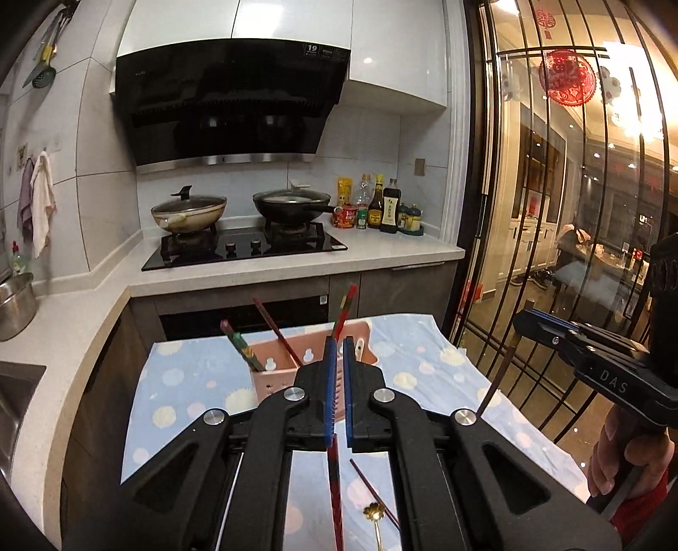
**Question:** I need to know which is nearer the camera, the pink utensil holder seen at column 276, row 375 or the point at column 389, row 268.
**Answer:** the pink utensil holder seen at column 276, row 375

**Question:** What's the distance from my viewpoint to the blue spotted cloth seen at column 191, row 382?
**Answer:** ~0.40 m

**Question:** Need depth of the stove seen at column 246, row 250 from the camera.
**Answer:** ~0.89 m

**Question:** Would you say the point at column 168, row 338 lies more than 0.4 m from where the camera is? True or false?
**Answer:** true

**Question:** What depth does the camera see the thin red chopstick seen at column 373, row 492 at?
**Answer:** ~0.25 m

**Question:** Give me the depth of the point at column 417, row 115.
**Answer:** ~1.18 m

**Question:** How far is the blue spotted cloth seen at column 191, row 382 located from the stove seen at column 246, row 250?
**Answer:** ~0.57 m

